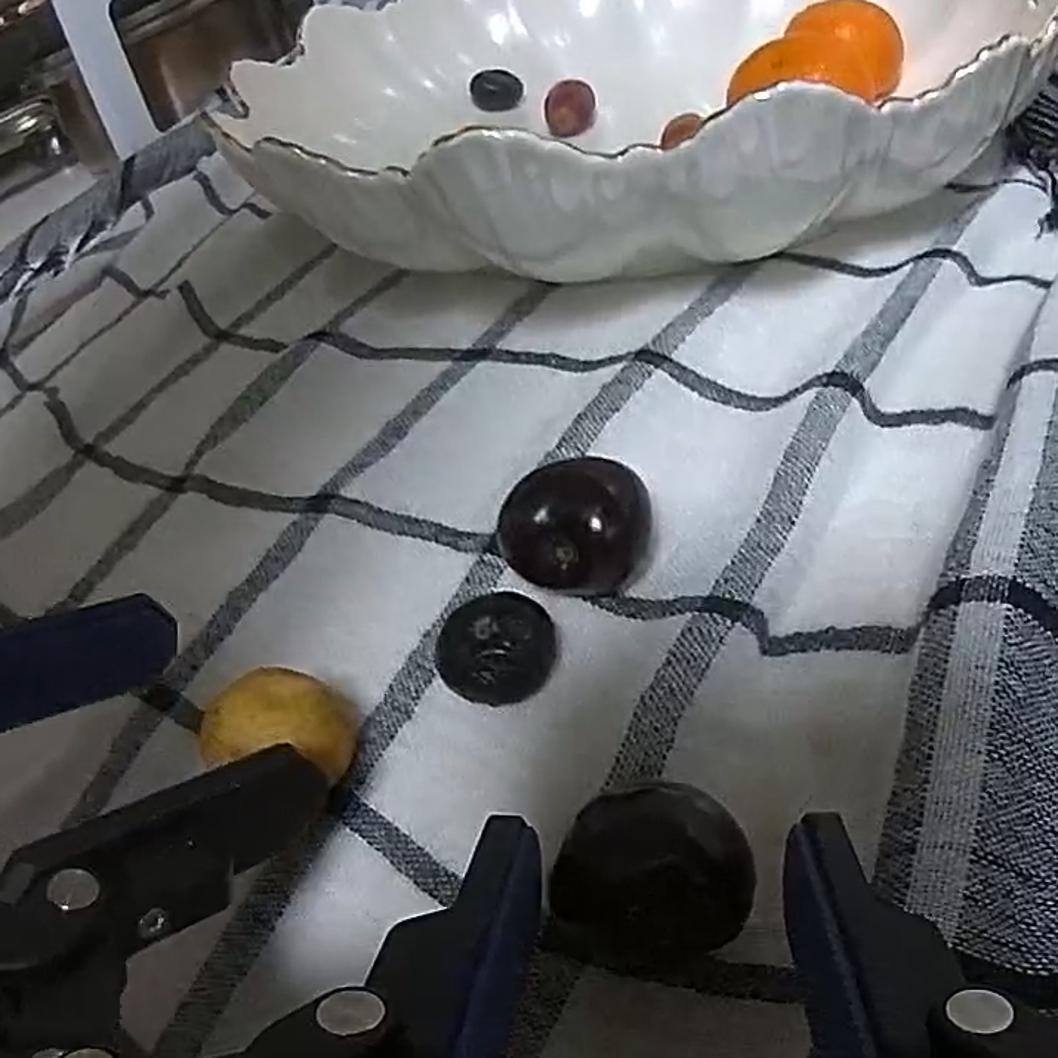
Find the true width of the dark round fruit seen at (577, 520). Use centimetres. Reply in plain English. Measured across, the dark round fruit seen at (577, 520) comes to 2.9 cm.
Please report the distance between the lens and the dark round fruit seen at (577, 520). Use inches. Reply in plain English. The dark round fruit seen at (577, 520) is at a depth of 6.4 in.
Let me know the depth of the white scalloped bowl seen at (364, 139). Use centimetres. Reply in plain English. Looking through the camera, the white scalloped bowl seen at (364, 139) is about 29.7 cm away.
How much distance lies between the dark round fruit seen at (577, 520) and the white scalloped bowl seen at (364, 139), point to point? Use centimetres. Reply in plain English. The Euclidean distance from the dark round fruit seen at (577, 520) to the white scalloped bowl seen at (364, 139) measures 22.7 cm.
